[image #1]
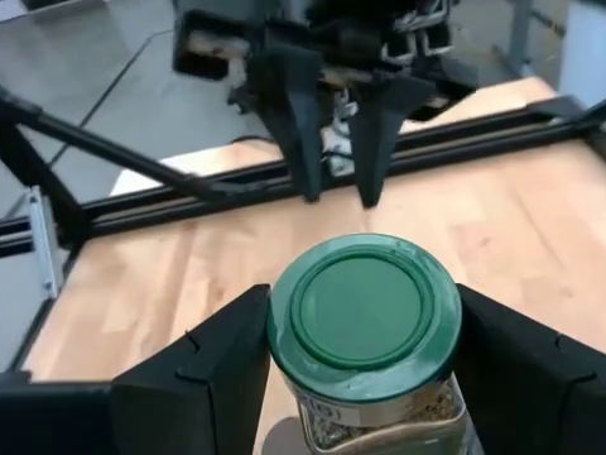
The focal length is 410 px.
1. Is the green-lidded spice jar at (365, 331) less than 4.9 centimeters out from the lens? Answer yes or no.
No.
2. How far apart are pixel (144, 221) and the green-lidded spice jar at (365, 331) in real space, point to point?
58.6 centimeters.
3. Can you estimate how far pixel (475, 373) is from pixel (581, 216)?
44.6 centimeters.
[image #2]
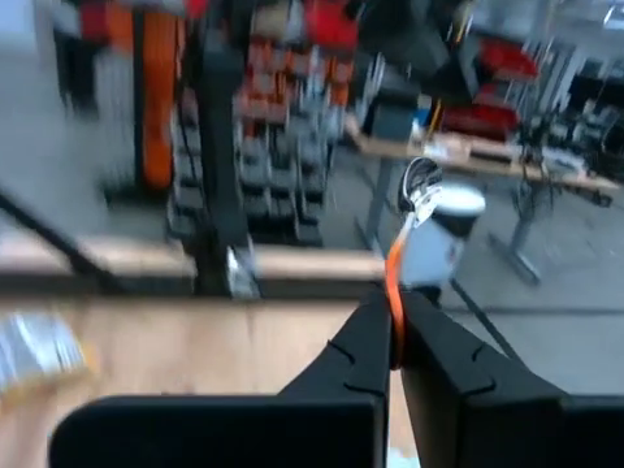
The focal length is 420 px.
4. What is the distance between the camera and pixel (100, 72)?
250.0 centimeters.
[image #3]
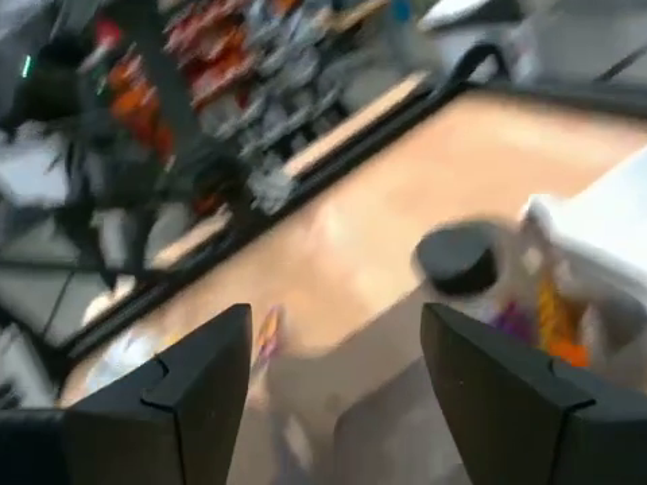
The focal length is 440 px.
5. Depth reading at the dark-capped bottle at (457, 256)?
24.4 centimeters.
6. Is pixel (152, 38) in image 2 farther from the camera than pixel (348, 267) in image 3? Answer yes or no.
Yes.
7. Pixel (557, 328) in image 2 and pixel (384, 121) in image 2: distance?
162.5 centimeters.
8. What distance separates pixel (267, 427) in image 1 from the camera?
36.1 centimeters.
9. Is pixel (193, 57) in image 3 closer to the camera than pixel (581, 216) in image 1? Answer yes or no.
No.
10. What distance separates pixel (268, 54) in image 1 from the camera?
20.8 centimeters.
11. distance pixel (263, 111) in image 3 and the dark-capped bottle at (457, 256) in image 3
212.1 centimeters.
